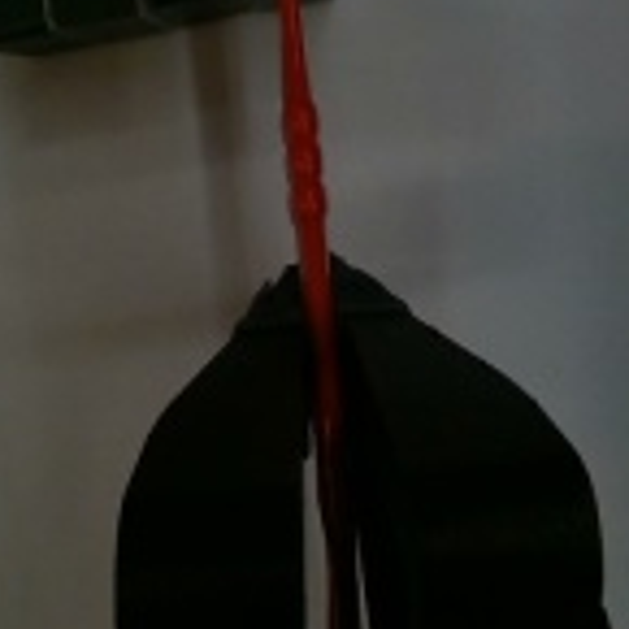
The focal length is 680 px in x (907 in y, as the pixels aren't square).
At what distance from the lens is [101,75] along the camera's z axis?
0.624ft

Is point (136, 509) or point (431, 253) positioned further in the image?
point (431, 253)

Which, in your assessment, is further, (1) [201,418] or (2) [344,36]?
(2) [344,36]

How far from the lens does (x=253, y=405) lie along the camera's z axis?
0.092m

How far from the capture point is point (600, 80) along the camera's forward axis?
7.32 inches

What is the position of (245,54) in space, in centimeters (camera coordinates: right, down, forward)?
(-2.0, -5.6, 18.9)

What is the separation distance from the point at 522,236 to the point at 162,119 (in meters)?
0.106

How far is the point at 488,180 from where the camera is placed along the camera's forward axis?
0.191 m

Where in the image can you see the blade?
(288, 23)

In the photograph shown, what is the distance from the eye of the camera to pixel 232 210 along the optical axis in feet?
0.642

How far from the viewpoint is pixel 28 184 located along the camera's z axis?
7.74 inches

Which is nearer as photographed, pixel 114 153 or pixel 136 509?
pixel 136 509

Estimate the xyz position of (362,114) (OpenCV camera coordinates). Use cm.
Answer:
(1.3, -4.2, 18.9)

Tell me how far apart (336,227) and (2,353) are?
10.6cm

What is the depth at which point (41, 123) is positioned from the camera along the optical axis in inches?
7.62

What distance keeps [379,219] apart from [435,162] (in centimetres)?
2.0

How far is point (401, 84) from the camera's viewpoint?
188 mm

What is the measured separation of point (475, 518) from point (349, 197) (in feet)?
0.414
